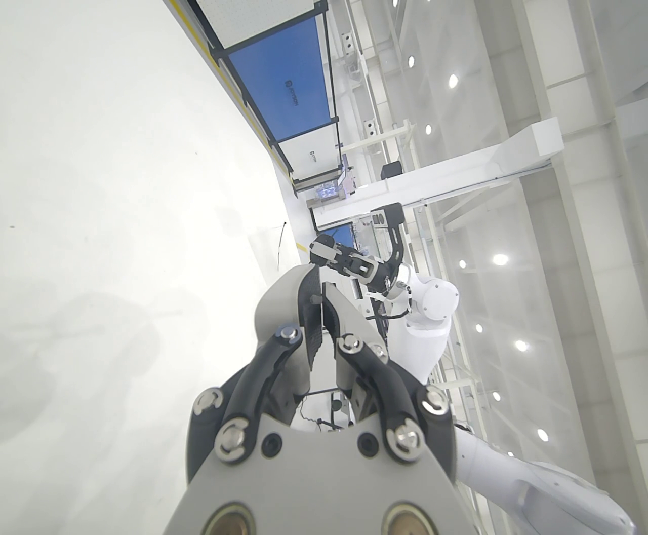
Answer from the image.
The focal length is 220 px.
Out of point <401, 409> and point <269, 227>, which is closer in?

point <401, 409>

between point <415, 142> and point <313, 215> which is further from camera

point <415, 142>

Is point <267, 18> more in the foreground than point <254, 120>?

yes

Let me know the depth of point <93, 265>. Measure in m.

0.14 m

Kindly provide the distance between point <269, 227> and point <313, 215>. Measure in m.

3.20 m

